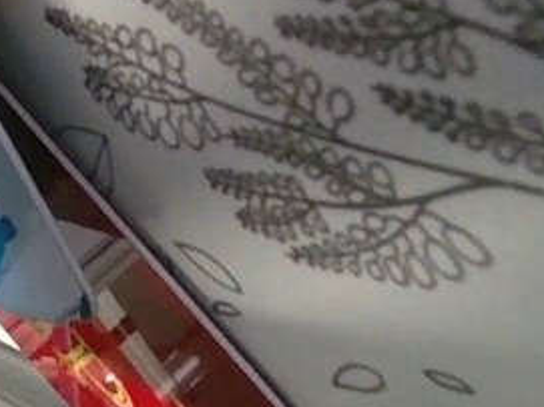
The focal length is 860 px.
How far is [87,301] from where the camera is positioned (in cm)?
8.0

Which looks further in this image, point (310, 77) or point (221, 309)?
point (221, 309)

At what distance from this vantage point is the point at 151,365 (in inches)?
3.37

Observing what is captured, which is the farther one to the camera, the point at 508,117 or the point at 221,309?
the point at 221,309

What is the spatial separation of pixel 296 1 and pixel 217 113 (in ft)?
0.042

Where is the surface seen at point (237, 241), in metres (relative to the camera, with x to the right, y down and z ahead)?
(-0.003, 0.003, 0.065)

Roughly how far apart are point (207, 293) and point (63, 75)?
2.2 cm

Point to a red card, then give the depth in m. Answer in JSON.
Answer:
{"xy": [159, 381], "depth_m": 0.087}

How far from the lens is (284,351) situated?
0.232 feet

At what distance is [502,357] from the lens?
5.3 cm

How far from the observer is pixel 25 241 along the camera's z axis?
78mm

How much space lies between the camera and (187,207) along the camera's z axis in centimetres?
6.7

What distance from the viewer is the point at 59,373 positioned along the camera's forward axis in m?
0.105

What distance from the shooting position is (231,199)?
6.2 cm

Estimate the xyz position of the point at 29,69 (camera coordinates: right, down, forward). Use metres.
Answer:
(-0.020, -0.011, 0.069)
